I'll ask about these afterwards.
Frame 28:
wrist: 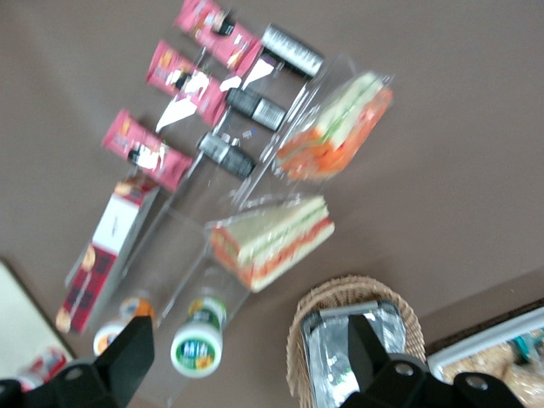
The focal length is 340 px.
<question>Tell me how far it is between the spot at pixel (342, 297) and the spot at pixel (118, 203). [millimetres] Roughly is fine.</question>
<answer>Straight line: 399 mm.</answer>
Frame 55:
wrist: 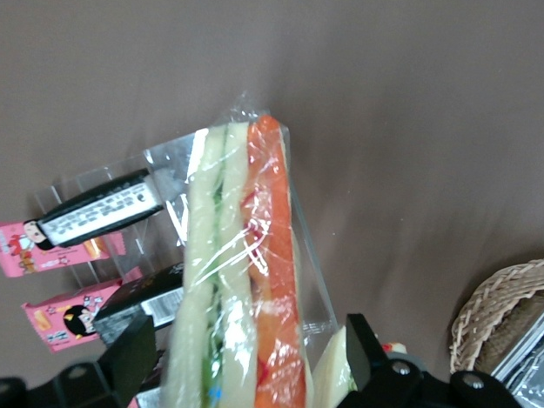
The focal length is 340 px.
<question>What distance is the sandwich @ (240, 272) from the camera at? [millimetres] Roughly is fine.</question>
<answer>Depth: 140 mm.</answer>
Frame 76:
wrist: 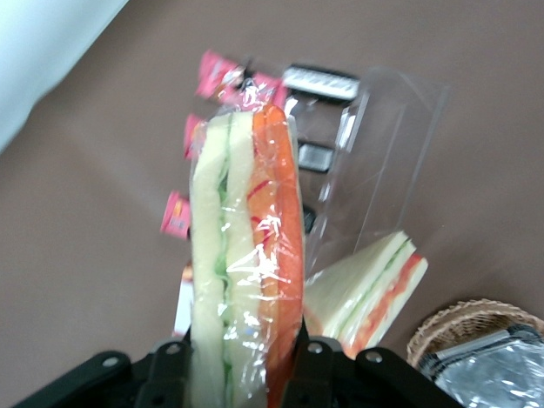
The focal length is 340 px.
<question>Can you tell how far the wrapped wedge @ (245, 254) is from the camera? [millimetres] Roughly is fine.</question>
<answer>Somewhere near 120 mm.</answer>
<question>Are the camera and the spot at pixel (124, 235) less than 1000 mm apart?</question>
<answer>Yes.</answer>
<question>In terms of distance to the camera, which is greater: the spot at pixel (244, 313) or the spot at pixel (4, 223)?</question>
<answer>The farther one is the spot at pixel (4, 223).</answer>
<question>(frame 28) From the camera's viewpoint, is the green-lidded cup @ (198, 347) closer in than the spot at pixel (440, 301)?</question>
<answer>Yes.</answer>
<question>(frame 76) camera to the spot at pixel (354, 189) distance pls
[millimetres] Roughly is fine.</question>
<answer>Its depth is about 495 mm.</answer>
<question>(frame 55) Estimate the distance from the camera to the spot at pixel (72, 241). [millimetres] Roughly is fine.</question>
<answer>Roughly 218 mm from the viewpoint.</answer>
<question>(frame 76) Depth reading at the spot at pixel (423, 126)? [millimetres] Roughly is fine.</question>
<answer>Around 467 mm.</answer>
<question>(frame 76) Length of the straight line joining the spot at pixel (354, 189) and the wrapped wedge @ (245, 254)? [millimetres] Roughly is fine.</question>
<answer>approx 399 mm</answer>
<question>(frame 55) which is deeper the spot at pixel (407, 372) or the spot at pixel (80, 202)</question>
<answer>It would be the spot at pixel (80, 202).</answer>
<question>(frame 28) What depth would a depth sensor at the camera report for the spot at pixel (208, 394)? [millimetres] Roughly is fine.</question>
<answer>It's roughly 643 mm from the lens.</answer>
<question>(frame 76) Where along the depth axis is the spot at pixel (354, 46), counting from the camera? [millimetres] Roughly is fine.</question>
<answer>Somewhere near 462 mm.</answer>
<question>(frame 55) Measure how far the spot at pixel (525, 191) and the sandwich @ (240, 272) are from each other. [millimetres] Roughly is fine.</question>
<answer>They're about 357 mm apart.</answer>
